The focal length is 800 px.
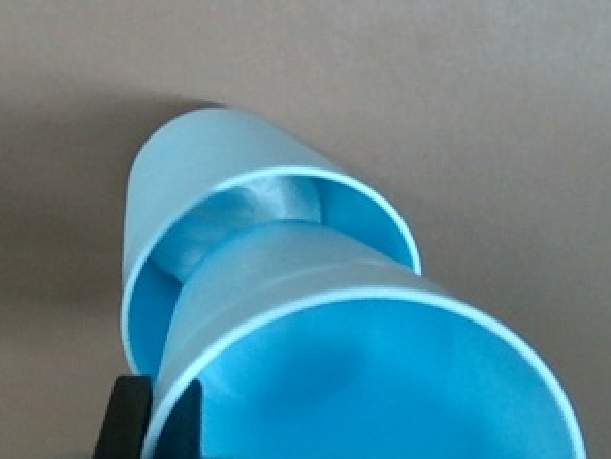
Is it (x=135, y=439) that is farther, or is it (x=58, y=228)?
(x=58, y=228)

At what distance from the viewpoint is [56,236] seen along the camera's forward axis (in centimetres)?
26.1

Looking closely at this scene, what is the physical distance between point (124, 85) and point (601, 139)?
0.176m

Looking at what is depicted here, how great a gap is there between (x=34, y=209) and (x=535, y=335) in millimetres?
198

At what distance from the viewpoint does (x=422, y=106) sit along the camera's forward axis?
0.282 meters

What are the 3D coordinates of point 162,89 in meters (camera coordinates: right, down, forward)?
(-0.047, -0.045, 0.254)

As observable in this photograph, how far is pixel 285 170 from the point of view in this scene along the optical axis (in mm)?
211

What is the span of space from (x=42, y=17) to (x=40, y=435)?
0.148 m

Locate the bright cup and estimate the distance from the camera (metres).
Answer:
[387, 433], 0.201 metres

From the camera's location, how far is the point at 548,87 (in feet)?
0.963

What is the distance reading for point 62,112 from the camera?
9.74 inches

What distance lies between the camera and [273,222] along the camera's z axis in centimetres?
23.0

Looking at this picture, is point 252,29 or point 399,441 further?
point 252,29

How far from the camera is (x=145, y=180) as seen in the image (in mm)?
228

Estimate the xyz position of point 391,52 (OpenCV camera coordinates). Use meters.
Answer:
(0.029, -0.060, 0.272)

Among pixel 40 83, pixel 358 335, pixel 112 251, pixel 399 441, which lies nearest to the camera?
pixel 399 441

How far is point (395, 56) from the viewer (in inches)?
10.73

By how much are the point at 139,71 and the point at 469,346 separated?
0.136 meters
